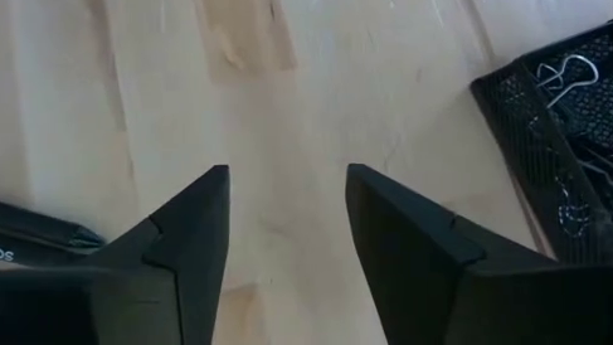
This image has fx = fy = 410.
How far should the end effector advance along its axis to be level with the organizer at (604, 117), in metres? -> Roughly 0.072 m
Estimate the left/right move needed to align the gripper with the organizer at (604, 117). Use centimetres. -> Right 14.3 cm
